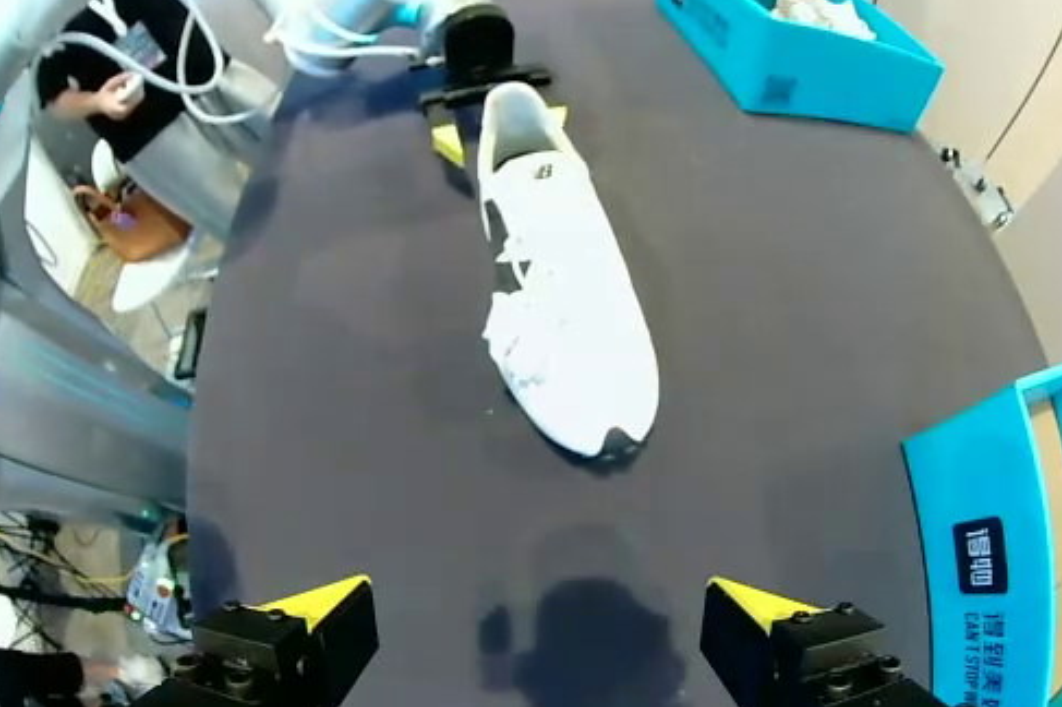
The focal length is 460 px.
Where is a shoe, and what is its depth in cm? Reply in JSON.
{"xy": [565, 330], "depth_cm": 27.9}
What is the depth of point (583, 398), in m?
0.28
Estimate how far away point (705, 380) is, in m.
0.33
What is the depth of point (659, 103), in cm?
43.0
